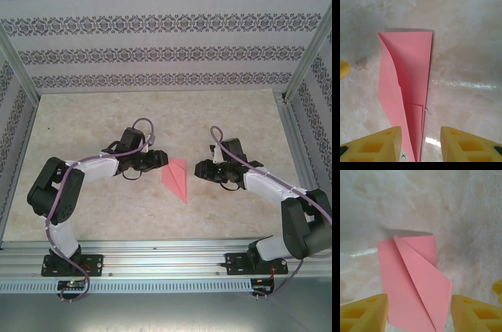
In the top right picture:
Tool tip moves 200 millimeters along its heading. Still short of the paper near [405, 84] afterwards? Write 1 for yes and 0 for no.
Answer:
0
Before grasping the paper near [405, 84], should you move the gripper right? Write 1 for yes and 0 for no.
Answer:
0
